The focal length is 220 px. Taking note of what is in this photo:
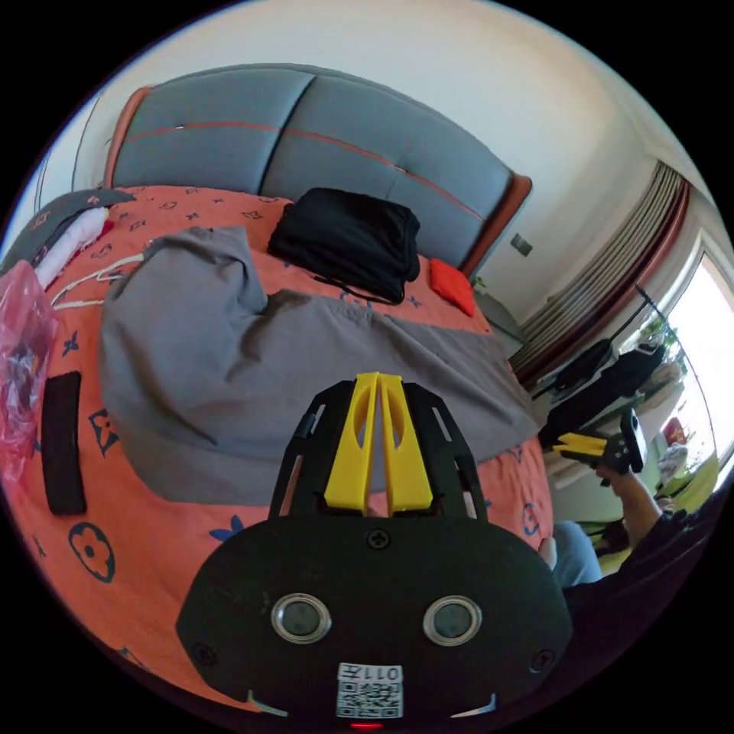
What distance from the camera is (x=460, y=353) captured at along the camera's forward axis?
54.5cm

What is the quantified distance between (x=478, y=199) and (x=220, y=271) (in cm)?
116.9

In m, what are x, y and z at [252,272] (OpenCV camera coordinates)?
(-0.172, -0.148, 0.269)

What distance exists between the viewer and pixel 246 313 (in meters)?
0.297

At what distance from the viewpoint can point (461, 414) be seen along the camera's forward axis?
408 mm

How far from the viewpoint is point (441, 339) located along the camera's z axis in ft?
1.747

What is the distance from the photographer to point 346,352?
0.344 meters

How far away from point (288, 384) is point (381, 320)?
0.227 metres

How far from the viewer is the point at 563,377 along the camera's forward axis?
3.426ft

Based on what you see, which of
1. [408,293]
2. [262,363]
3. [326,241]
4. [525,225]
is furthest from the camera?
[525,225]

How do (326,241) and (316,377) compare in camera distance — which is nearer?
(316,377)

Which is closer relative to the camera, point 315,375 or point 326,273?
point 315,375

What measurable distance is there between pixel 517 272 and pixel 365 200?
1.423 m

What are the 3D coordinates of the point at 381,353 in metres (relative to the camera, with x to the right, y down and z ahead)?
(0.022, -0.037, 0.388)

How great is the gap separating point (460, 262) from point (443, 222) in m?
0.245

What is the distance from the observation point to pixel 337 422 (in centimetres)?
8.9

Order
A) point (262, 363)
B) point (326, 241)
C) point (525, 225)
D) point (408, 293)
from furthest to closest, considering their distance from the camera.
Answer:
point (525, 225) → point (408, 293) → point (326, 241) → point (262, 363)

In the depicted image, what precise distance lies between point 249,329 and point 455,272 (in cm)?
96.8

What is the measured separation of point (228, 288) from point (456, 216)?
1081 mm

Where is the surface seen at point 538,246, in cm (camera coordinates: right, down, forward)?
(127.3, -96.0, 115.9)

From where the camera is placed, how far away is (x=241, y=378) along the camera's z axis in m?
0.237

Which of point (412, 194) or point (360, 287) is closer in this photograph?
point (360, 287)

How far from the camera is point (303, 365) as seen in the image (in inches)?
11.51
